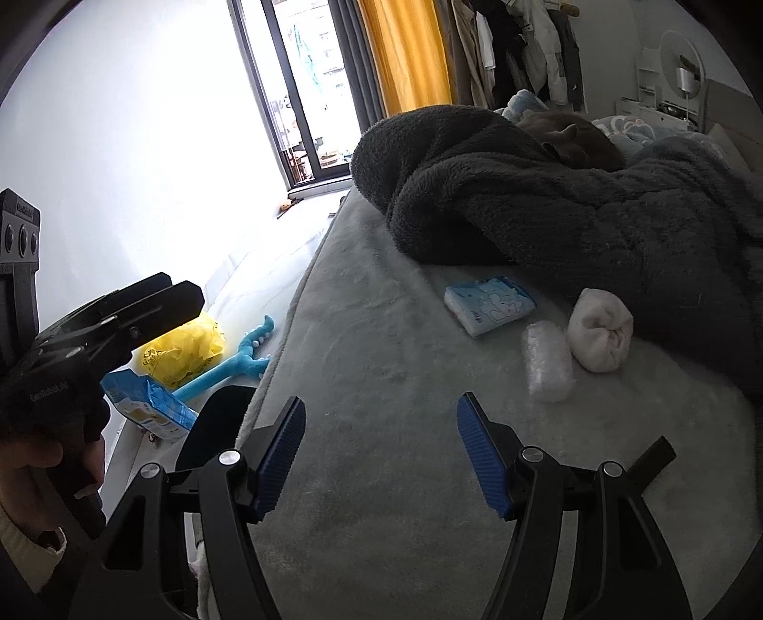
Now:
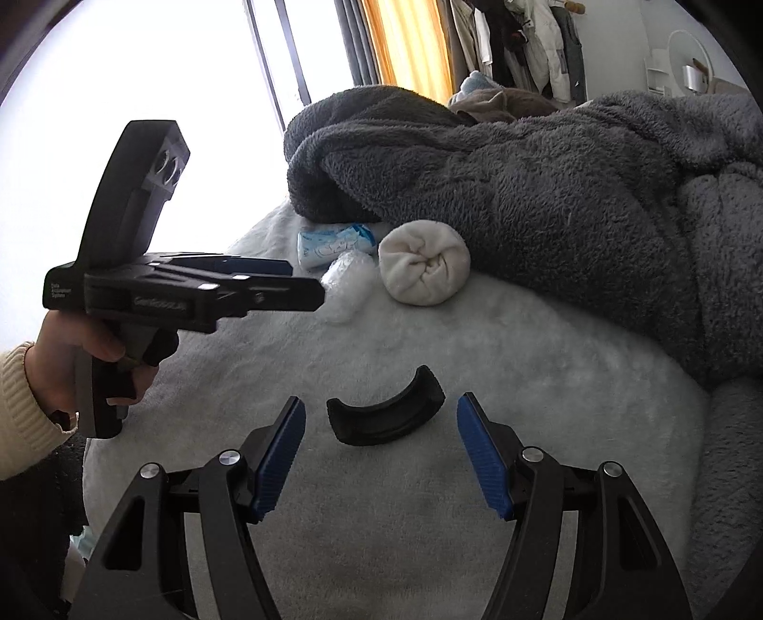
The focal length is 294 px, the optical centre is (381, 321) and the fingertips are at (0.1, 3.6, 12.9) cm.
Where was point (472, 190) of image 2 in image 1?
[629, 260]
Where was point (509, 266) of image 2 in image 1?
[654, 330]
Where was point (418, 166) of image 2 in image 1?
[575, 225]
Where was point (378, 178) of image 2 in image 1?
[544, 236]
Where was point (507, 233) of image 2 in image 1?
[657, 306]
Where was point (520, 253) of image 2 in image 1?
[663, 321]
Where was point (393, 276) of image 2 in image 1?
[595, 352]
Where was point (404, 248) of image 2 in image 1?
[595, 323]
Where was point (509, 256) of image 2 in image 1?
[657, 324]
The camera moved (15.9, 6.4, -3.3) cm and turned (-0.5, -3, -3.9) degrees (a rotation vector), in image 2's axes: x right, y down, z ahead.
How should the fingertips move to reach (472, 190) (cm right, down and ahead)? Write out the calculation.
Match in image 1: (629, 260)
Lens distortion: too large to triangulate
Depth ~ 20.7 cm
Right of the camera ~ 7.2 cm
Down from the camera ~ -10.4 cm
Offset = (right, down, depth) - fingertips = (7.2, -10.4, 20.7) - (0.1, 3.6, 12.9) = (7.1, -14.0, 7.8) cm
Between the fingers? no
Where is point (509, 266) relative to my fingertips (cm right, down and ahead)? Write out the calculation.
Match in image 1: (654, 330)
Lens distortion: too large to triangulate
Depth ~ 20.1 cm
Right of the camera ~ 9.5 cm
Down from the camera ~ -4.1 cm
Offset = (right, down, depth) - fingertips = (9.5, -4.1, 20.1) - (0.1, 3.6, 12.9) = (9.4, -7.7, 7.2) cm
Between the fingers? no
